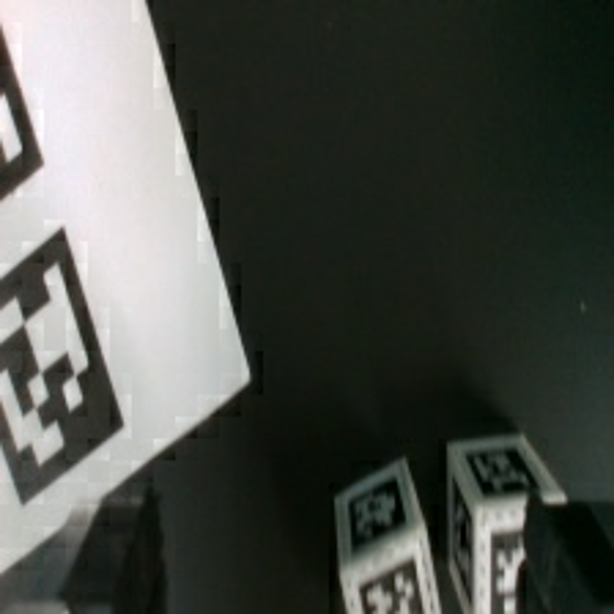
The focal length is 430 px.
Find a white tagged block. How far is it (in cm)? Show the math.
Position in the image: (382, 541)
Edge pixels: (338, 549), (427, 534)
Apparent size = √((427 - 338)² + (549 - 534)²) = 90 px
Physical size ≈ 3.1 cm
Depth = focal length · physical size / apparent size = 430 · 3.1 / 90 = 14.8 cm
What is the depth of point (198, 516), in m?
0.18
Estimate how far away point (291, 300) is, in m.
0.17
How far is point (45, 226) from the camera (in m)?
0.16
